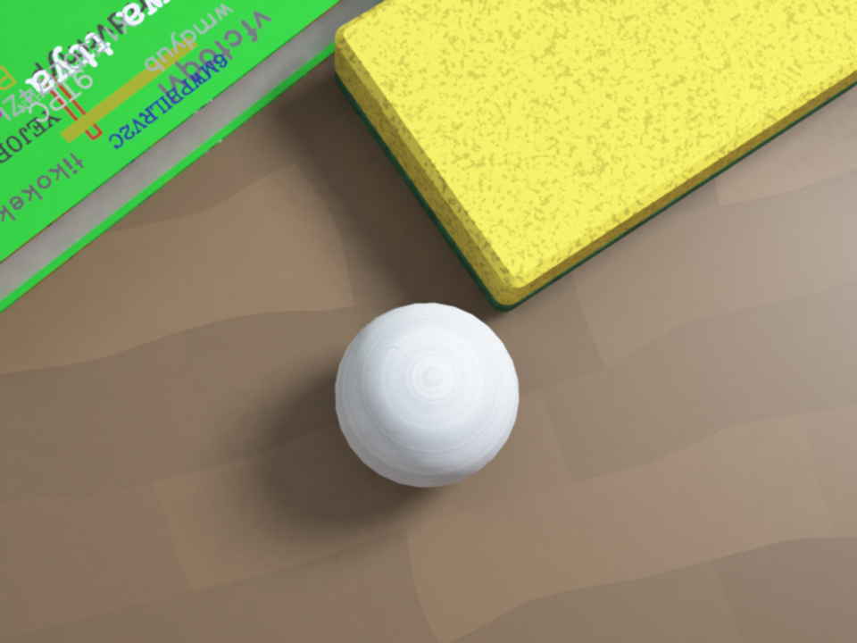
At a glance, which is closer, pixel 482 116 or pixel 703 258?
pixel 482 116

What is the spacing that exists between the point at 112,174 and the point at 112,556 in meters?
0.085

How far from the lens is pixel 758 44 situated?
0.310m

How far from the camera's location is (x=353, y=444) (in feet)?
0.932

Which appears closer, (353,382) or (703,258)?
(353,382)

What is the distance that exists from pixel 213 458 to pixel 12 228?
6.7cm

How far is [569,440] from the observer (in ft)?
1.021

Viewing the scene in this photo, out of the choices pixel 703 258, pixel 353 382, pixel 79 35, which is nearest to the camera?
pixel 353 382

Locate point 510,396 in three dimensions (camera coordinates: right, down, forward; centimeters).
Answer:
(1.7, 1.6, 28.2)

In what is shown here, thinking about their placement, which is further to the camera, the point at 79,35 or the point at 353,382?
the point at 79,35

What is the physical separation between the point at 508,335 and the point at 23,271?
0.369 ft

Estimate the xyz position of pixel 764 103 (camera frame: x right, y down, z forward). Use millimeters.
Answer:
(77, -50, 307)

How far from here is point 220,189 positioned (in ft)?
1.049

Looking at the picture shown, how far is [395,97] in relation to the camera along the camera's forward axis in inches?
11.85

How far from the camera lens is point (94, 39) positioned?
299mm

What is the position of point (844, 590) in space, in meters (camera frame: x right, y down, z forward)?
(0.095, 0.062, 0.307)

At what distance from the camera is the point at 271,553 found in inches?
11.84

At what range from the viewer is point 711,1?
312 millimetres

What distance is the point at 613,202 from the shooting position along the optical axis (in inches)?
11.76

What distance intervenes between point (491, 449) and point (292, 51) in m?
0.106

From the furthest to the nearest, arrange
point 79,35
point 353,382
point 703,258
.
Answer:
point 703,258 > point 79,35 > point 353,382

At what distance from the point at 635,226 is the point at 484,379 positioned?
6.7cm
